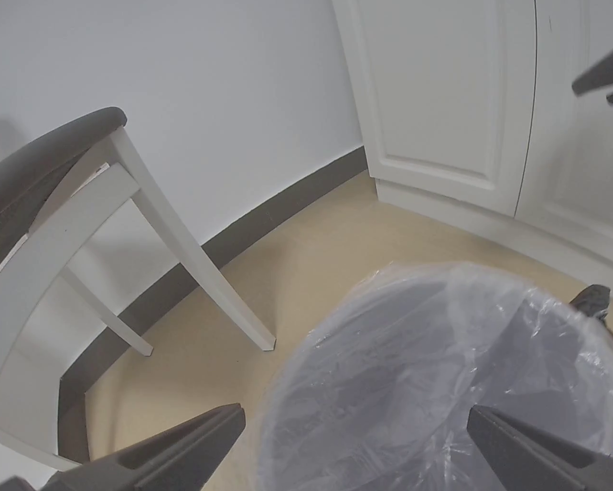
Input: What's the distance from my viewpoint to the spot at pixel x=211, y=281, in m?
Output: 0.345 meters
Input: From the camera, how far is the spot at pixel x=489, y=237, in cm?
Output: 46.9 centimeters
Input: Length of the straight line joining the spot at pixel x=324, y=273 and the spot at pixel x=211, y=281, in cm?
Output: 28.6 centimeters
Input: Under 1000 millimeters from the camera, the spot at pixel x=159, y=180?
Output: Yes
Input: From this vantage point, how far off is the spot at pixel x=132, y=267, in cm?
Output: 58.8 centimeters
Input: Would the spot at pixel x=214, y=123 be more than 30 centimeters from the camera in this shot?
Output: Yes
